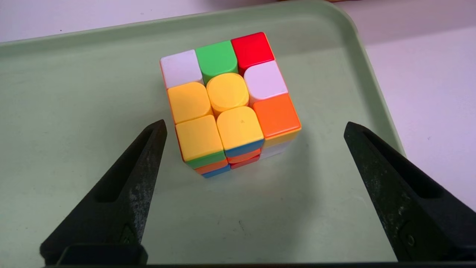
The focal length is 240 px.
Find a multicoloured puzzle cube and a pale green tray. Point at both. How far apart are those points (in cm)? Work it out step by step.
Multicoloured puzzle cube: pixel (228, 104), depth ≈ 11.1 cm
Pale green tray: pixel (74, 111), depth ≈ 17.1 cm
Offset across the image ≈ 11.4 cm
Depth offset = 17.1 - 11.1 = 6.0 cm
Distance = √(offset across the image² + depth offset²) = √(11.4² + 6.0²) = 12.9 cm
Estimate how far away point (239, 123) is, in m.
0.109
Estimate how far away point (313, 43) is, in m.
0.188
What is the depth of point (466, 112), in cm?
17.4
